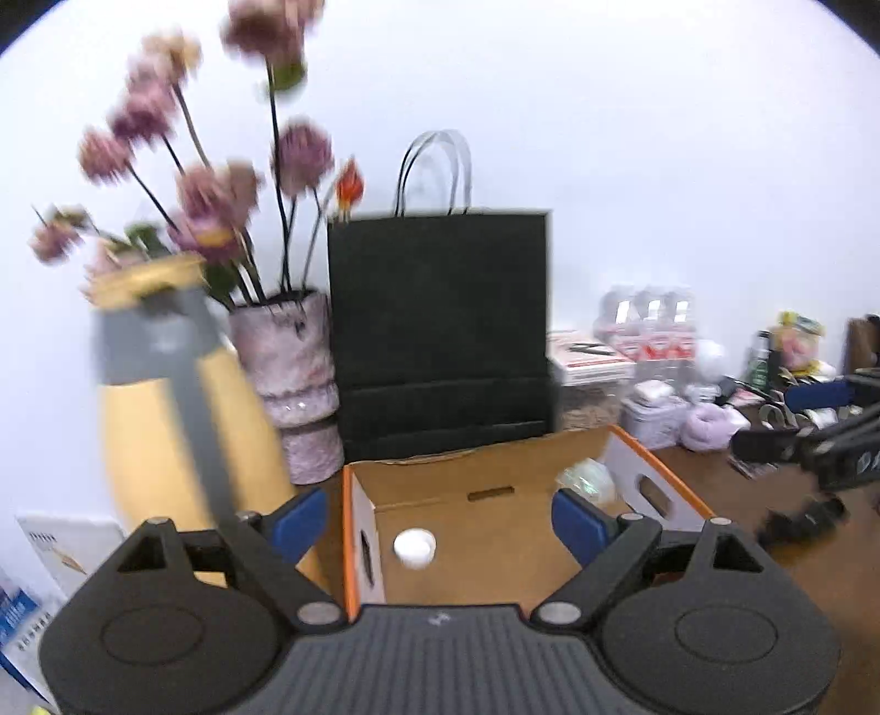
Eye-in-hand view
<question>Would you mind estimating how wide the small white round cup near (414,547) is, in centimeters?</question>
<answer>It's about 4.3 cm across.</answer>
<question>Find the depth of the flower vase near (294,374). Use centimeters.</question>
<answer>Somewhere near 44.2 cm.</answer>
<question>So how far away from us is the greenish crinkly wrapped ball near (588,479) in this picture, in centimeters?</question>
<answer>The camera is 42.0 cm from the greenish crinkly wrapped ball near (588,479).</answer>
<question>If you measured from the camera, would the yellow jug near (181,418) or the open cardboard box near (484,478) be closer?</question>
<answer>The yellow jug is the nearer one.</answer>
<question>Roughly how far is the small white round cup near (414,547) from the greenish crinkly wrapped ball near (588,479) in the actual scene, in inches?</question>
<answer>~7.8 in</answer>
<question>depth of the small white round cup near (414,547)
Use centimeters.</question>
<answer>Somewhere near 39.0 cm.</answer>
